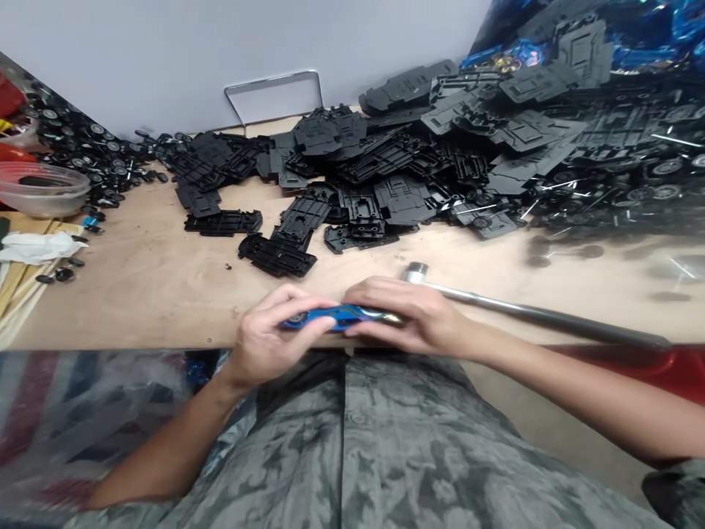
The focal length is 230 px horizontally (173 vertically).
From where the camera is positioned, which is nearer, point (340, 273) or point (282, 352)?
point (282, 352)

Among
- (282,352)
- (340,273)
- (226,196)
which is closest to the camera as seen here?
(282,352)

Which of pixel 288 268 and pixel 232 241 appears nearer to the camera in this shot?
pixel 288 268

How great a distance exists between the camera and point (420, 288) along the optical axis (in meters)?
0.224

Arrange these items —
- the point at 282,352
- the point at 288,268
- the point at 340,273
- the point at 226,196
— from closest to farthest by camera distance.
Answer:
the point at 282,352 → the point at 288,268 → the point at 340,273 → the point at 226,196

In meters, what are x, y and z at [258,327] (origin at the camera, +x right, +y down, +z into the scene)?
(-0.086, 0.076, 0.195)

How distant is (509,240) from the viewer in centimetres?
33.2

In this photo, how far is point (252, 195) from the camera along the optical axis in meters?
0.349

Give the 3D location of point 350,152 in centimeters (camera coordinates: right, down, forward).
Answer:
(-0.5, -20.5, 31.5)

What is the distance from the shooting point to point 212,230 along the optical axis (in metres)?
0.322

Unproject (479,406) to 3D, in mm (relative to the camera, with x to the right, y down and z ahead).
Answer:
(153, 235, 316)

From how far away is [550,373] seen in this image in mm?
225

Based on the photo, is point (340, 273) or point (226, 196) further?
point (226, 196)

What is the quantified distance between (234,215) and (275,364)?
0.284 meters

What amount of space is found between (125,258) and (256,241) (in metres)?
0.229

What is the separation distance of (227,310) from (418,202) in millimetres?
310

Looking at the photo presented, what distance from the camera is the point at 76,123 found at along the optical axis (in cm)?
33.1

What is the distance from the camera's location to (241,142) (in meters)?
0.374

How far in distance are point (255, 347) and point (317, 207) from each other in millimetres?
247

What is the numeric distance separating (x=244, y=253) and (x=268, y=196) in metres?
0.132

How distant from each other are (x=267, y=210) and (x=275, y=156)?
0.106 metres

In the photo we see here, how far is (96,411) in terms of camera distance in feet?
2.506

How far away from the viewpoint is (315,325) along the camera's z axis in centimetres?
22.0
